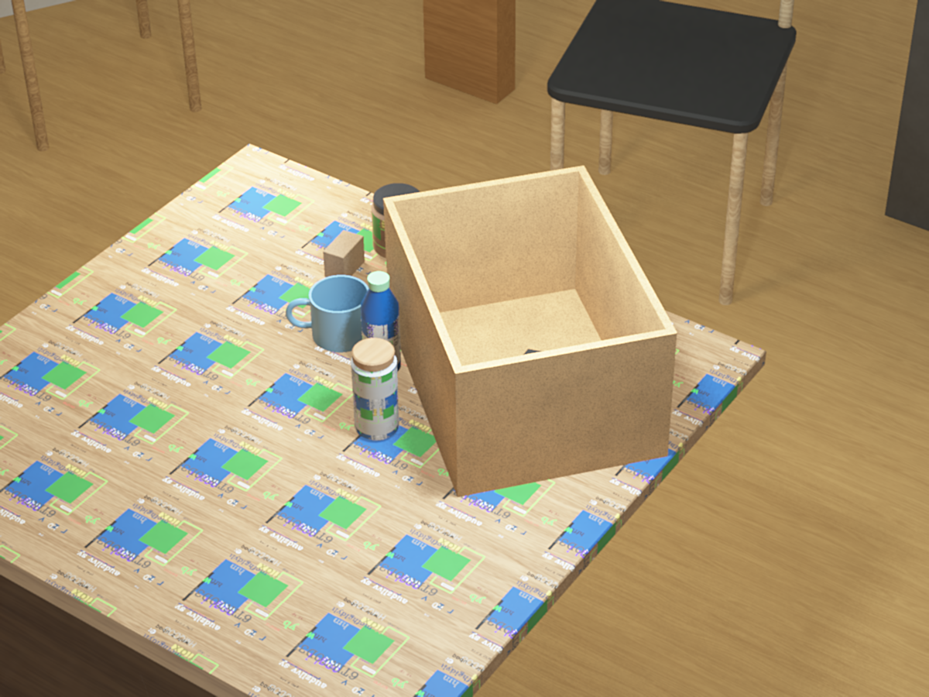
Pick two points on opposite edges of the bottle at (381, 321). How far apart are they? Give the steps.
True size ≈ 5.3 cm
Edge pixels: (362, 322), (399, 321)
Apparent size = √((399 − 362)² + (322 − 321)²) = 37 px
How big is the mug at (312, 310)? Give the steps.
True size ≈ 11.4 cm
Edge pixels: (286, 307), (360, 316)
Apparent size = √((360 − 286)² + (316 − 307)²) = 75 px
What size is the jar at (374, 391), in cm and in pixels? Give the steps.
True size ≈ 14.8 cm
Edge pixels: (372, 338), (376, 440)
Apparent size = √((376 − 372)² + (440 − 338)²) = 102 px
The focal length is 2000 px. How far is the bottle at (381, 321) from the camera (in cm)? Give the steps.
Distance from the camera = focal length × true size / apparent size = 2000 × 5.3 / 37 = 286.5 cm
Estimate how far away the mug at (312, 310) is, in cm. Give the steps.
Distance from the camera = focal length × true size / apparent size = 2000 × 11.4 / 75 = 304.0 cm
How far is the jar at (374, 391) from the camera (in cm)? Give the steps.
Distance from the camera = focal length × true size / apparent size = 2000 × 14.8 / 102 = 290.2 cm
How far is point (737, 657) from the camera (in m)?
3.469
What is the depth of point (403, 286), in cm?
281.6
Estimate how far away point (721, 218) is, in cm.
446.4
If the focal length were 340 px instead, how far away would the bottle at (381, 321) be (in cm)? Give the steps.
Distance from the camera = focal length × true size / apparent size = 340 × 5.3 / 37 = 48.7 cm
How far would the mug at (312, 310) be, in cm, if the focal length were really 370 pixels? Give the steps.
Distance from the camera = focal length × true size / apparent size = 370 × 11.4 / 75 = 56.2 cm
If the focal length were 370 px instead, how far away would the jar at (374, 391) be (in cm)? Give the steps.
Distance from the camera = focal length × true size / apparent size = 370 × 14.8 / 102 = 53.7 cm
